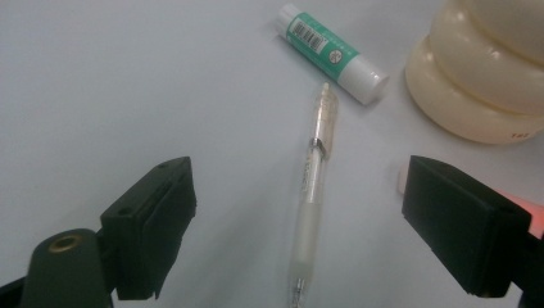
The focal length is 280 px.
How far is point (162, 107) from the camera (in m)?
0.184
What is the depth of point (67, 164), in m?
0.157
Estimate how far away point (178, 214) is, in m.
0.083
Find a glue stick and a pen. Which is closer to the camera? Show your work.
Glue stick: pixel (333, 53), depth ~ 19.6 cm
Pen: pixel (313, 186), depth ~ 16.7 cm
Compare the depths: 16.7 < 19.6
Answer: pen
